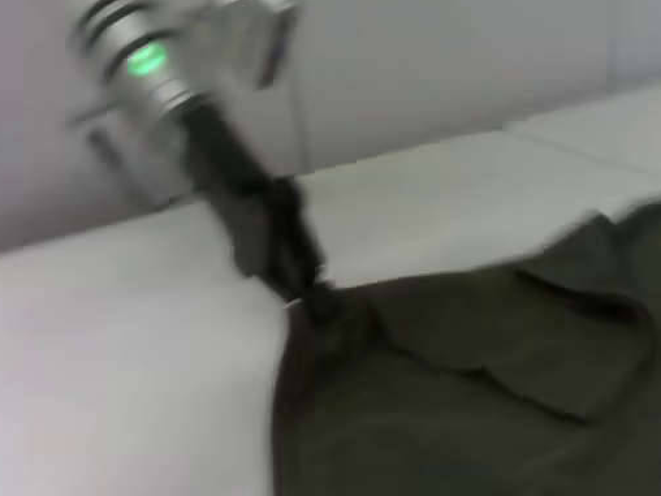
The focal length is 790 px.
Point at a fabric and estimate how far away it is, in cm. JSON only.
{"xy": [600, 365], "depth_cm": 40.9}
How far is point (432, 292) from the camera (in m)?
0.493
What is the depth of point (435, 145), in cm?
83.5
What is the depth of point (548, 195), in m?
0.650
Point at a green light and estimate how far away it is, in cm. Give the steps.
Pixel: (152, 56)
Edge pixels: (127, 69), (165, 50)
Apparent size = √((165 − 127)² + (69 − 50)²) = 42 px
True size ≈ 2.4 cm
Distance = focal length × true size ÷ apparent size = 790 × 2.4 ÷ 42 = 45.1 cm
